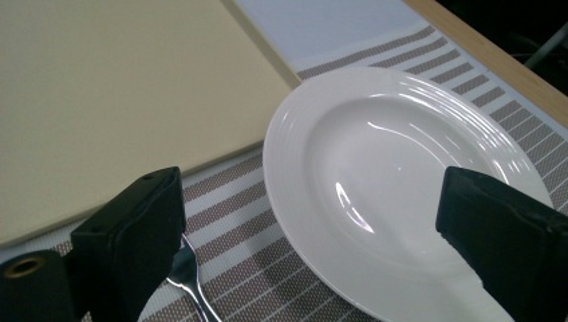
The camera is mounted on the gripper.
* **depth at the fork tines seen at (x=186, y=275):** 0.181 metres
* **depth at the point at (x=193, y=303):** 0.175 metres
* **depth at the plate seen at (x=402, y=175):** 0.243 metres
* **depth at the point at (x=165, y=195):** 0.079 metres
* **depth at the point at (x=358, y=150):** 0.250 metres
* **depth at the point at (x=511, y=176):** 0.225 metres
